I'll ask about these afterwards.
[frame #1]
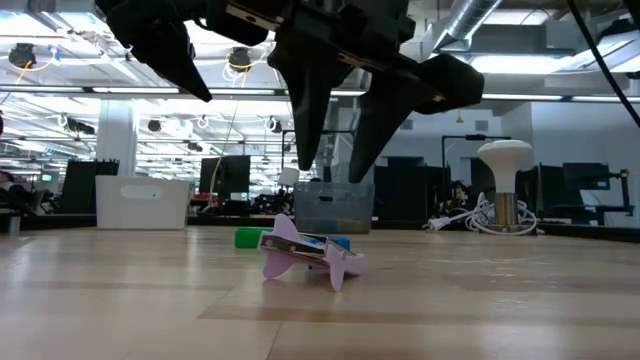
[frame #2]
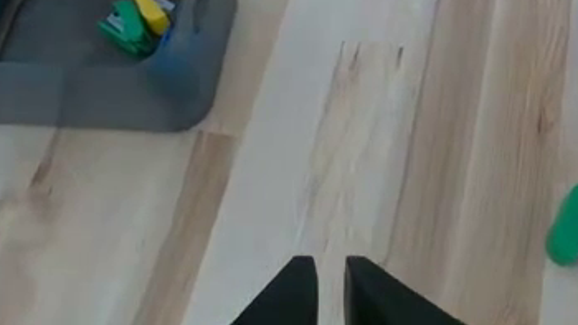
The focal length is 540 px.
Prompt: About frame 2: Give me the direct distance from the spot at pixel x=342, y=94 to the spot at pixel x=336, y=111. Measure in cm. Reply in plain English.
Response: Going straight from the spot at pixel x=342, y=94 to the spot at pixel x=336, y=111 covers 1.2 cm.

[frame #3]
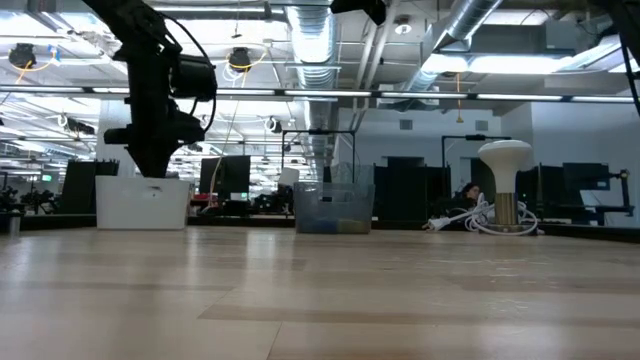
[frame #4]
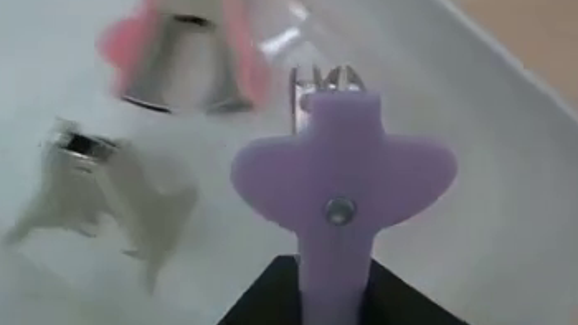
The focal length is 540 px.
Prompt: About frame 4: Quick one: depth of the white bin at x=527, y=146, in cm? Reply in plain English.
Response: The z-distance from the camera to the white bin at x=527, y=146 is 17.2 cm.

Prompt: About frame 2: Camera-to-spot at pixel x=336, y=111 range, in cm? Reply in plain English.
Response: The camera is separated from the spot at pixel x=336, y=111 by 32.4 cm.

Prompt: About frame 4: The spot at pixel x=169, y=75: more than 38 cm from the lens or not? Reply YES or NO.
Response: NO

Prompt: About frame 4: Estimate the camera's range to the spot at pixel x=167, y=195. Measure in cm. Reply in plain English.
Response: The spot at pixel x=167, y=195 sits 17.1 cm from the camera.

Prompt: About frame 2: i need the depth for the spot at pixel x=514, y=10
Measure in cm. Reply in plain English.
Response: Looking through the camera, the spot at pixel x=514, y=10 is about 33.2 cm away.

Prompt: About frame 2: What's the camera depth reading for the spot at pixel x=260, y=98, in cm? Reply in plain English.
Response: The camera sees the spot at pixel x=260, y=98 at a depth of 33.8 cm.

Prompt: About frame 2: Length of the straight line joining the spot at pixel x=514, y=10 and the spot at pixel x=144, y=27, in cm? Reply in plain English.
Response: Between the spot at pixel x=514, y=10 and the spot at pixel x=144, y=27, the distance is 23.8 cm.

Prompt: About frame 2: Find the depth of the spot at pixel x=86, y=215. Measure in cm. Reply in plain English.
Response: The z-distance from the camera to the spot at pixel x=86, y=215 is 32.5 cm.

